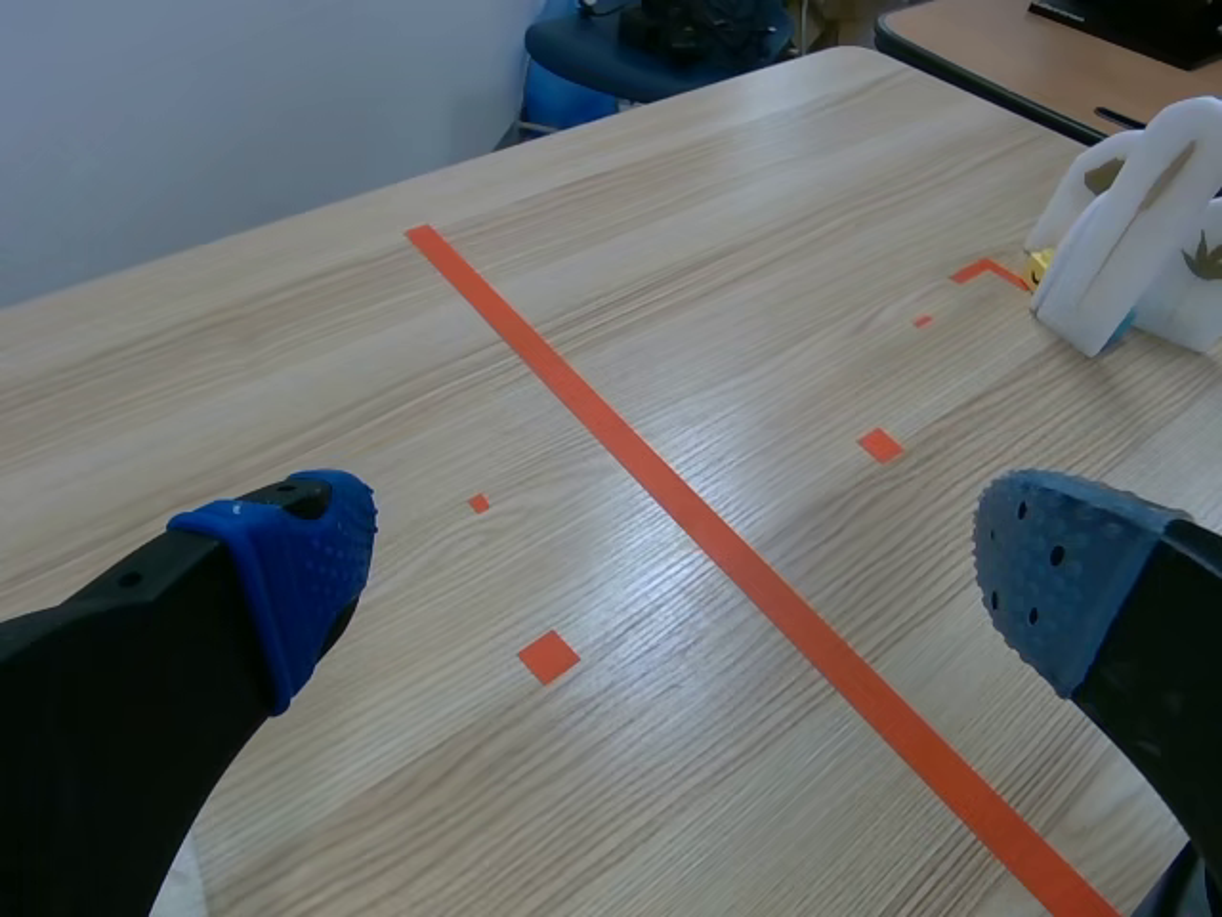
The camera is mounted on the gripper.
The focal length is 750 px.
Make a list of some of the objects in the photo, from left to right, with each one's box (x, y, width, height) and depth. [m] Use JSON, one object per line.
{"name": "orange tape strip", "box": [405, 225, 714, 692], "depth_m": 0.286}
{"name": "orange tape square", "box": [517, 630, 63, 56], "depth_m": 0.326}
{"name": "blue chair", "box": [525, 0, 269, 103], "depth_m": 1.514}
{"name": "orange tape square", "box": [857, 428, 46, 36], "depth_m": 0.415}
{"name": "brown table", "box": [876, 0, 346, 143], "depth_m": 0.738}
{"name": "white holder", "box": [1025, 97, 197, 258], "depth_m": 0.420}

